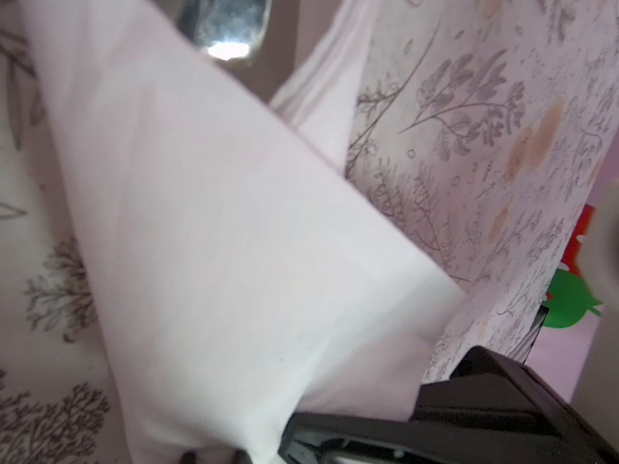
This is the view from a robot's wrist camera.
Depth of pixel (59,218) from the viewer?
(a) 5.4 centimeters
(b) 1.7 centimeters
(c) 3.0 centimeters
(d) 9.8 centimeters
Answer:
a
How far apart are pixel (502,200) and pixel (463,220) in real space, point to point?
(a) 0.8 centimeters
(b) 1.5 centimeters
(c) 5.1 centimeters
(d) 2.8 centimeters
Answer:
c
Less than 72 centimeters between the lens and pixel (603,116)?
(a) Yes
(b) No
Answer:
a
